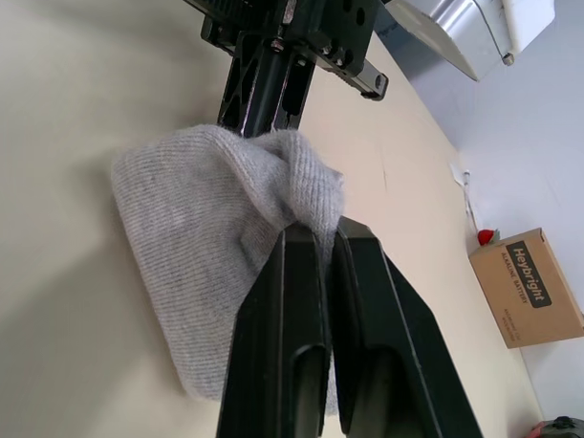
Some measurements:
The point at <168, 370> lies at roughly 11 cm from the camera.
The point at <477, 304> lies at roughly 47 cm from the camera.
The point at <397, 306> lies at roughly 6 cm from the camera.
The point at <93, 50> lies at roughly 15 cm from the camera.
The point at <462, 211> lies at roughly 63 cm from the camera.
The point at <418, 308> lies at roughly 7 cm from the camera.
